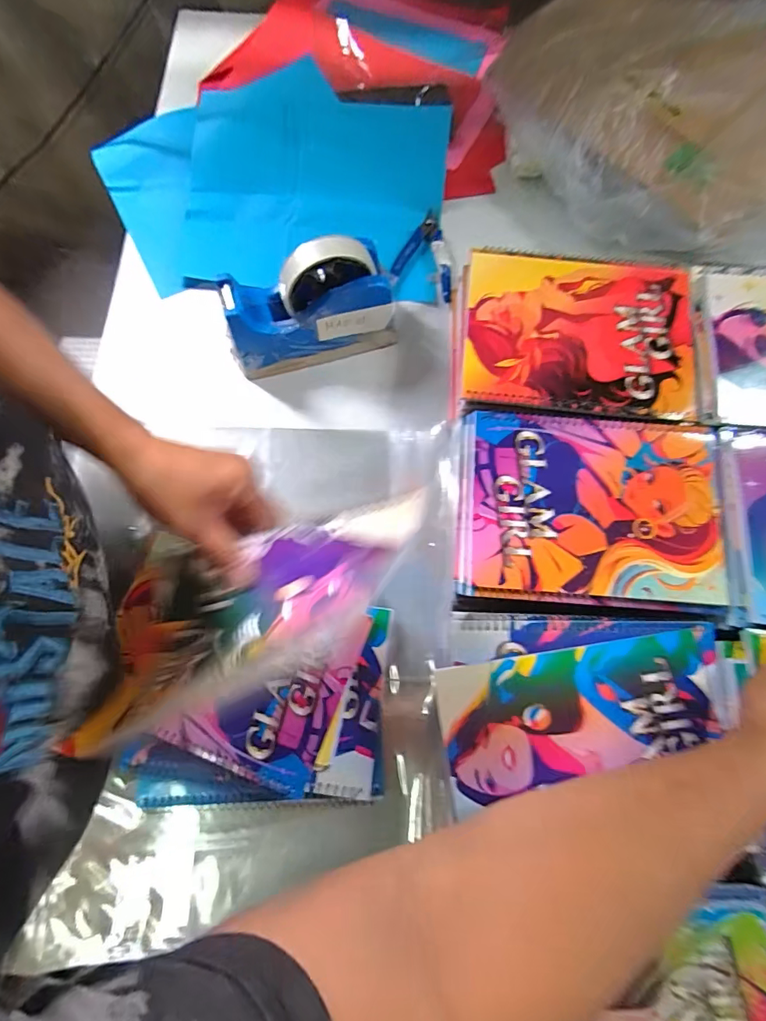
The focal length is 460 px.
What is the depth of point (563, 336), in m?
0.404
